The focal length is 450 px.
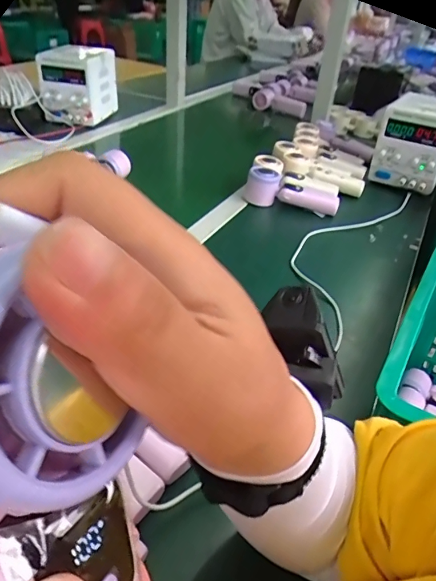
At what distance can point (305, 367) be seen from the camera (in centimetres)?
20.7

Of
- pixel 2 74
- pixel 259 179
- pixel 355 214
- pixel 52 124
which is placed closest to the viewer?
pixel 259 179

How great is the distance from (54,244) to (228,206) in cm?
79.3

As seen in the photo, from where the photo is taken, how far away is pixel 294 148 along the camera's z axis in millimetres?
945

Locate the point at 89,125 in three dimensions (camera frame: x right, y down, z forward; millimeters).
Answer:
(-324, -417, 1127)

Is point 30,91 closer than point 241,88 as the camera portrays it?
Yes

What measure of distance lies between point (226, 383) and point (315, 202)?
729 millimetres

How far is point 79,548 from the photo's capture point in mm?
112

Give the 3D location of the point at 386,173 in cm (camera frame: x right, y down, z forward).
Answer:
(35.1, -24.3, 92.7)

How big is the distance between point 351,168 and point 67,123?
69.8 centimetres

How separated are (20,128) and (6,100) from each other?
81 mm

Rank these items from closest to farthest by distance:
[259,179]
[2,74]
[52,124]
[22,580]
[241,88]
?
[22,580]
[259,179]
[2,74]
[52,124]
[241,88]

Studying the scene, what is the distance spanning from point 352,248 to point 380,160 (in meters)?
0.305

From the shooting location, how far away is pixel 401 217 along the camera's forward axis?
802 millimetres

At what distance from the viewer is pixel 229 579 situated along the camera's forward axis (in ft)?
0.992

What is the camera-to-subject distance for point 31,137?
1007 mm

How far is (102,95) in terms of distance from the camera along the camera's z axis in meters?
1.146

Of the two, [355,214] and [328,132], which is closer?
[355,214]

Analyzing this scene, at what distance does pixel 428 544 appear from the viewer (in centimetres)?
21.1

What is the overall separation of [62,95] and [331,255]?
789 millimetres

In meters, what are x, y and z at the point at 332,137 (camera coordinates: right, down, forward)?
(0.277, -0.372, 1.080)

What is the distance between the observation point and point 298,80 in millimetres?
1774

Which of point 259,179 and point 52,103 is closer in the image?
point 259,179
